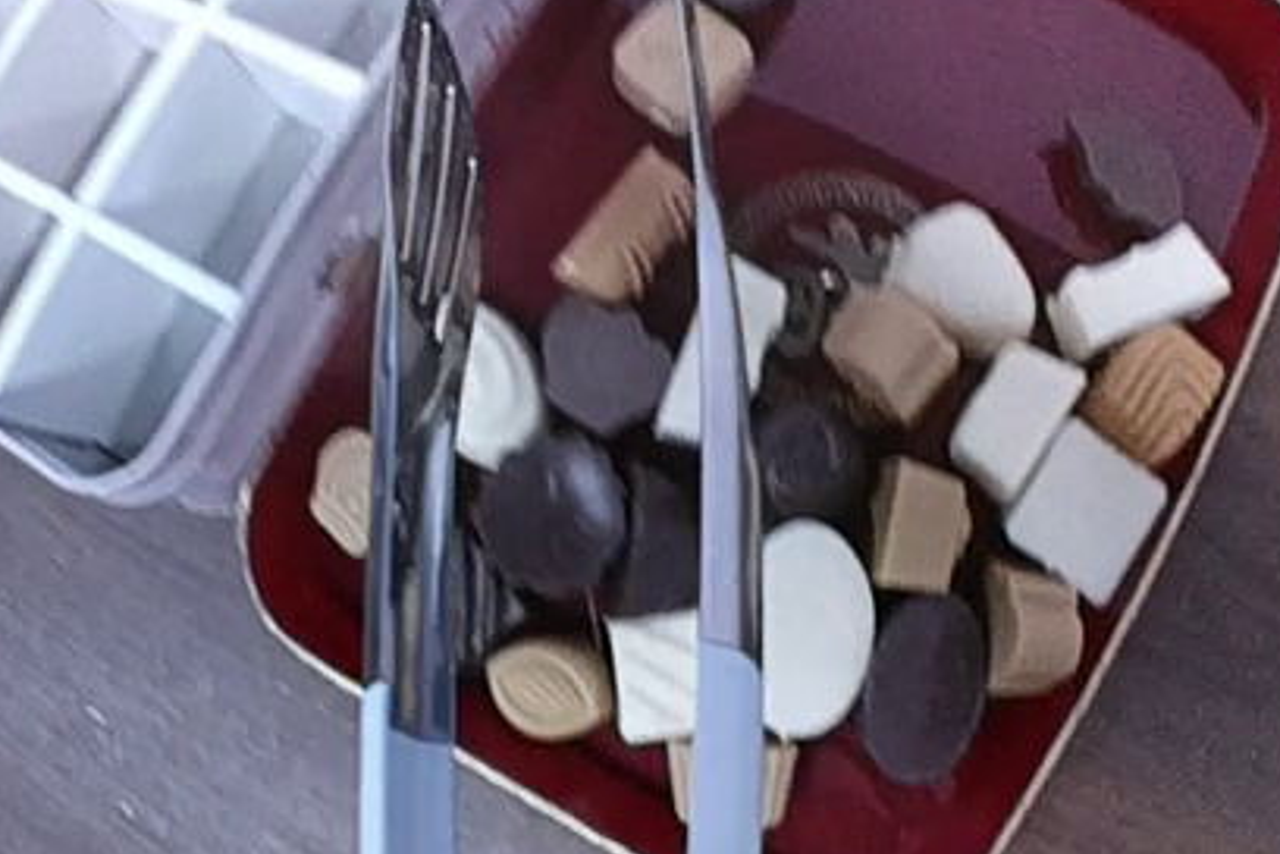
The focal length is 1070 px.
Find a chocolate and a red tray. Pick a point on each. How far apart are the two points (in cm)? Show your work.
Chocolate: pixel (923, 689), depth ~ 19.2 cm
Red tray: pixel (933, 61), depth ~ 21.3 cm
Gap across the image ~ 13.6 cm
Depth gap = 21.3 - 19.2 = 2.1 cm
Straight-line distance = sqrt(gap across the image**2 + depth gap**2) = sqrt(13.6**2 + 2.1**2) = 13.8 cm
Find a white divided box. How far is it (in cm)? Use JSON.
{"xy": [39, 111], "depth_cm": 20.7}
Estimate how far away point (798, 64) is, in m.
0.217
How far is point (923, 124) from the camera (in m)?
0.213
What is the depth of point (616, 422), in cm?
20.3
